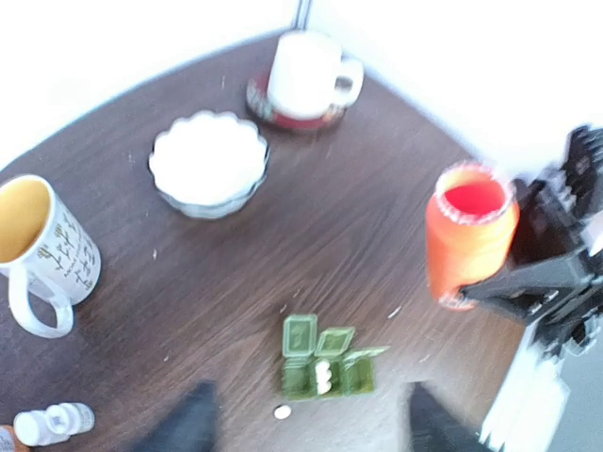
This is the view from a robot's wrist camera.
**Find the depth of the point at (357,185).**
42.2 cm

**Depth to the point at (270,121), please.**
43.3 cm

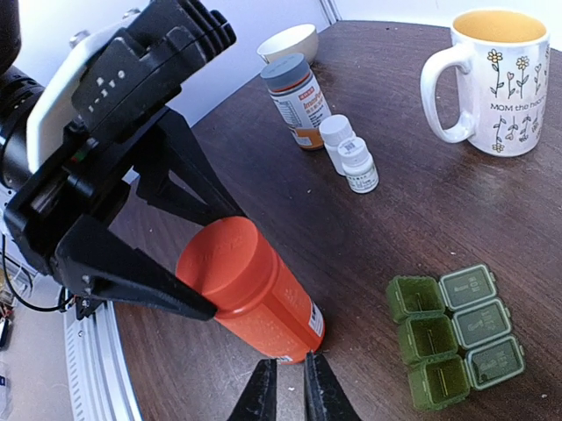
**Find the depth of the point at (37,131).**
8.1 cm

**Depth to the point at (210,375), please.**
22.9 cm

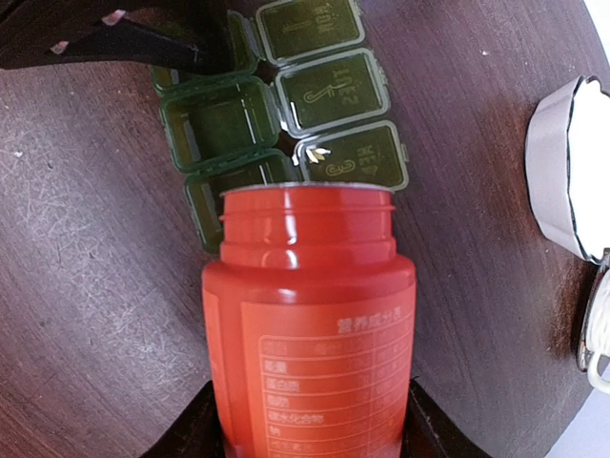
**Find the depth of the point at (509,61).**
18.1 cm

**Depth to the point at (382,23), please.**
14.7 cm

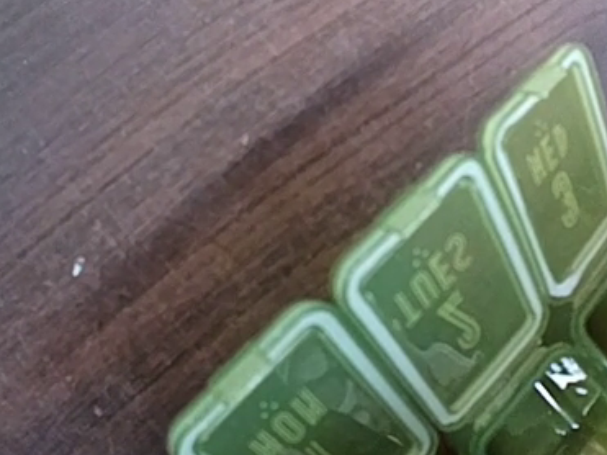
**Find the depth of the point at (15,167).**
10.6 cm

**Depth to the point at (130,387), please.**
10.1 cm

